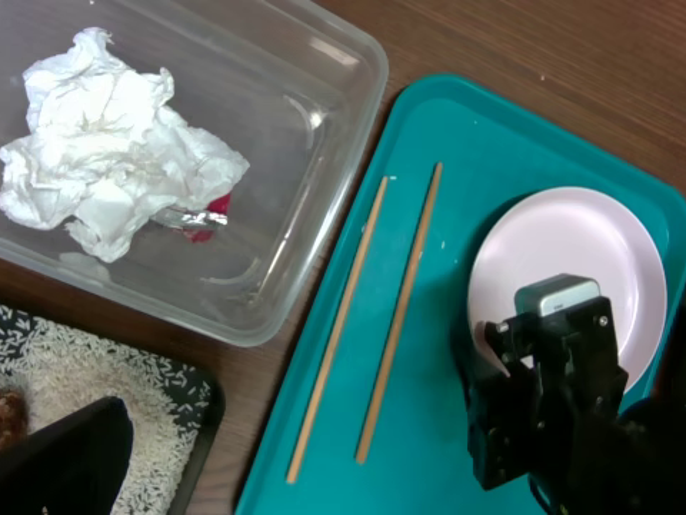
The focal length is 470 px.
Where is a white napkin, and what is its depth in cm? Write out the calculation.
Location: (113, 162)
Opposite edges: (22, 224), (173, 90)
Size in the image = sqrt((173 - 22)**2 + (224 - 90)**2) = 202 px
Actual size ~ 11.6 cm
Depth = focal length * actual size / size in the image = 470 * 11.6 / 202 = 27.0 cm
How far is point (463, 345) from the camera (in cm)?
37.9
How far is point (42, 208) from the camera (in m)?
0.26
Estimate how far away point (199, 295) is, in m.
0.33
